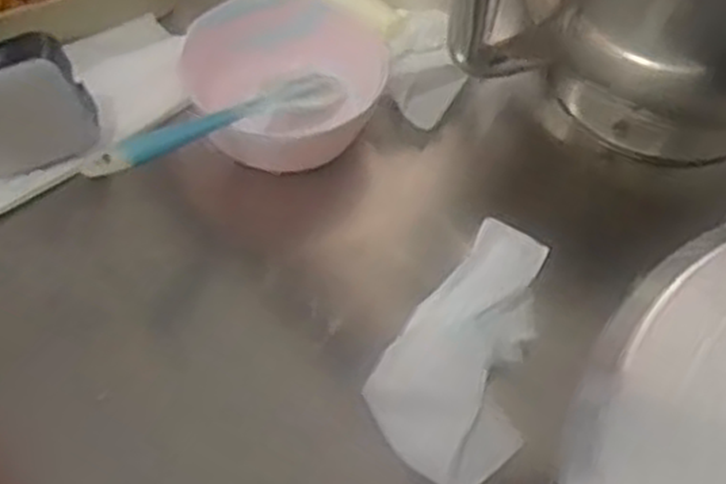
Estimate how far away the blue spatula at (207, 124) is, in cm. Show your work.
Endpoints: (81, 164), (340, 83)
Actual size ≈ 14.1 cm
Apparent size = √((340 − 81)² + (164 − 83)²) = 271 px
Focal length ≈ 870 px
Distance from the camera = focal length × actual size ÷ apparent size = 870 × 14.1 ÷ 271 = 45.3 cm
